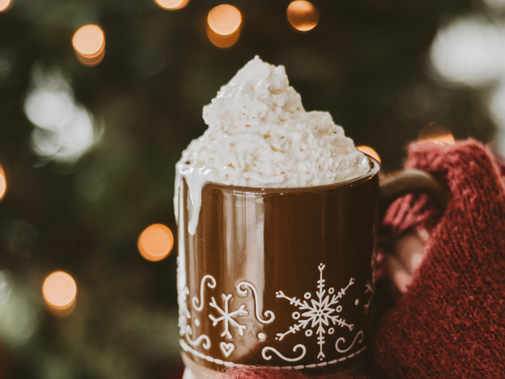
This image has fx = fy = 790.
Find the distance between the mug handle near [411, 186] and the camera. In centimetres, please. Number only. 35.0
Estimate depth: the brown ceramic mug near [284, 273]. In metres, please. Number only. 0.322
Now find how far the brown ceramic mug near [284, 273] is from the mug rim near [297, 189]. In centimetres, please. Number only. 3.5
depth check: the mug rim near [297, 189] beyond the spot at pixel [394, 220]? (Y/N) N
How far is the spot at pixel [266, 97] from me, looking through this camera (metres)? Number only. 0.333
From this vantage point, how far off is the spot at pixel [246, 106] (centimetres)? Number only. 33.2
